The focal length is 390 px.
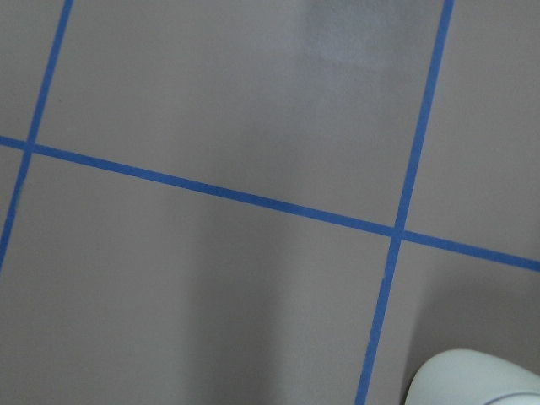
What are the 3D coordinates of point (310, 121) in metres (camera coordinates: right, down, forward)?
(0.041, -0.082, 0.405)

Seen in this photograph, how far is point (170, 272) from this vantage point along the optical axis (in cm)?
40.7

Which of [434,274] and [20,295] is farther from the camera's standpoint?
[20,295]

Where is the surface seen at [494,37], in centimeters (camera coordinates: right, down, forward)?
(22.8, -16.8, 39.8)

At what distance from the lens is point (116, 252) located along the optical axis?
411 millimetres

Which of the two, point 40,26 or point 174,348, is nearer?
point 174,348

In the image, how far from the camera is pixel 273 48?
41.2 centimetres

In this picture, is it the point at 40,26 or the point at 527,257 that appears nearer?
the point at 527,257

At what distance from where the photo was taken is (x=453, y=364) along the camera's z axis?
1.114ft

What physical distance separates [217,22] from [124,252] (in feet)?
0.87

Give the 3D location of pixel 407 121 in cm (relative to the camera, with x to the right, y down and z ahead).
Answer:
(14.0, -8.1, 39.9)

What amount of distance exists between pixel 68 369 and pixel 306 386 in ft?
0.81

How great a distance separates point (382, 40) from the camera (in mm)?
405

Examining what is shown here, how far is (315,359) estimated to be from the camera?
392mm

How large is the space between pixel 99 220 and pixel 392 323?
1.055 ft

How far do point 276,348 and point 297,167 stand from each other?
0.19 meters

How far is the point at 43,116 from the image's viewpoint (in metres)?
0.43

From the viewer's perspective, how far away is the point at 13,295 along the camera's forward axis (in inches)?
16.38

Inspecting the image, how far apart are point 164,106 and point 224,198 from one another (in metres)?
0.12

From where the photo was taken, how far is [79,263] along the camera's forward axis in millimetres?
413

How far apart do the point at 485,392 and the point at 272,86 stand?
0.33 meters
